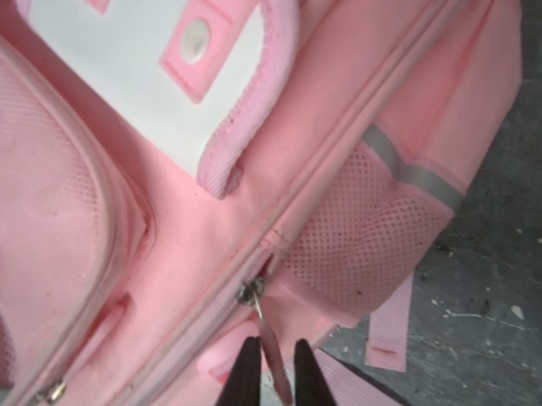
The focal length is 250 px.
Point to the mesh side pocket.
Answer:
[352,235]

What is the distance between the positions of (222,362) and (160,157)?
3.60 inches

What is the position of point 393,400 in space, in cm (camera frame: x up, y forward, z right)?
(-13.0, 17.2, 8.7)

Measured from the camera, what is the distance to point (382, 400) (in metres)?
0.17

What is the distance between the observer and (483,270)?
16.7 cm

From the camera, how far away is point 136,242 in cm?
10.1

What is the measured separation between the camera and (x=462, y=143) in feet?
0.36

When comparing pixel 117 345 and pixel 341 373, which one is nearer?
pixel 117 345

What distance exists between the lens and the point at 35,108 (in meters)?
0.10

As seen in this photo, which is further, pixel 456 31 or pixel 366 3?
pixel 456 31

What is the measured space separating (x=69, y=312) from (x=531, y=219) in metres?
0.26

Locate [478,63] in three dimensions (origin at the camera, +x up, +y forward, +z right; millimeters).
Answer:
(59, 112, 94)

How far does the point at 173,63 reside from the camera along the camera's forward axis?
9.0cm

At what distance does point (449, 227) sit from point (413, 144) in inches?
3.63

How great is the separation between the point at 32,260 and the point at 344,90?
0.464ft

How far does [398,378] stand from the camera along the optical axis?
0.17 metres

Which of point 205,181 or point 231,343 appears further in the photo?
point 231,343

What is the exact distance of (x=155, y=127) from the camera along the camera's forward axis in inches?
3.78
